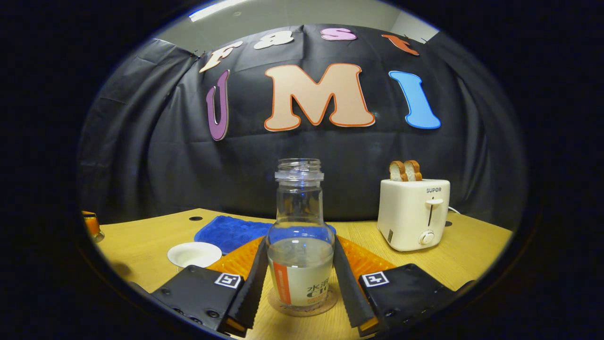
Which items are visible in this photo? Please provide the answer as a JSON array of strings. ["clear bottle with a label", "white toaster", "slices of bread", "blue cloth", "small white dish", "wooden table", "black curtain", "colourful letters", "gripper jaws"]
Determine whether the surface at <214, 271> is located at a distance greater than 3 centimeters from the camera. Return a boolean. true
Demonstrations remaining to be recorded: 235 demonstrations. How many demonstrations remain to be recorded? 235 demonstrations
The white toaster @ <414, 213> and the surface at <326, 185>: which of them is farther from the lens? the surface at <326, 185>
Along the viewing direction, how far away is the surface at <269, 107>? about 49.3 centimeters
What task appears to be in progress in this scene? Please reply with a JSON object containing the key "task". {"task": "The gripper appears to be grasping, or about to grasp, a clear bottle on the table."}
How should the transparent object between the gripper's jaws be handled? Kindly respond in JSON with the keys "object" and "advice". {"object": "clear bottle", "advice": "Hold it upright with a gentle, even grip around the body, and avoid tilting it, as its top appears to be open."}
